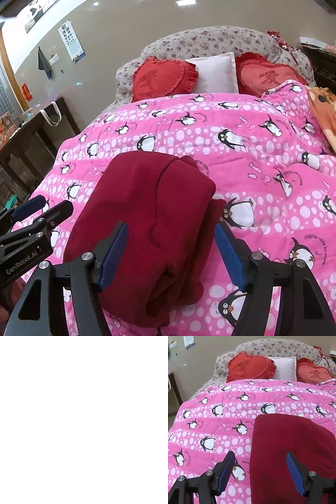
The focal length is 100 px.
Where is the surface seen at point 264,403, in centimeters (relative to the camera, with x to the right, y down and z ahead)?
(4.2, -5.9, 35.0)

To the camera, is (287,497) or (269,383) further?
(269,383)

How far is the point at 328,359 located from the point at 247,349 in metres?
0.90

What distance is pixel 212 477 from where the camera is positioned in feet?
0.23

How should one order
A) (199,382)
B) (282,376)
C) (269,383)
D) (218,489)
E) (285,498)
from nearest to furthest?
(218,489), (285,498), (269,383), (282,376), (199,382)

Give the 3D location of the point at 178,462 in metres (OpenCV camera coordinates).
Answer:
(-0.229, 0.120, 0.228)

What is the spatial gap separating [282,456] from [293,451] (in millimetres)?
25

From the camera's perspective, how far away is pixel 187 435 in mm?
298

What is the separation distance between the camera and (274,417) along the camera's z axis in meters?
0.24

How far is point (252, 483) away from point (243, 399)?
0.30 metres

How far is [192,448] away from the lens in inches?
10.58

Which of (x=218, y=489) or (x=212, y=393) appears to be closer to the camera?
(x=218, y=489)

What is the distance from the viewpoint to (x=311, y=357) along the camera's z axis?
0.75 meters

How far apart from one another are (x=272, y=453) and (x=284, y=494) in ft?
0.26

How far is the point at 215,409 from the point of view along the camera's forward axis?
0.38 metres

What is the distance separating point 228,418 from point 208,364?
124.6 centimetres

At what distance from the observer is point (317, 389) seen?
404 millimetres

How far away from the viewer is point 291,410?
0.32 metres

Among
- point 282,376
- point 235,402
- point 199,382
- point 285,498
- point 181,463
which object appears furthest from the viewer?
point 199,382

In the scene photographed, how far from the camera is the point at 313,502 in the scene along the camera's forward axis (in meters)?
0.04

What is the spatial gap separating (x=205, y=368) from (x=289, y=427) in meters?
1.46

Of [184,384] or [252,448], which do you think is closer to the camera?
[252,448]

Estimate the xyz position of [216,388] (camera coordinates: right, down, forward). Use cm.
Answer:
(-25.8, -23.1, 67.7)
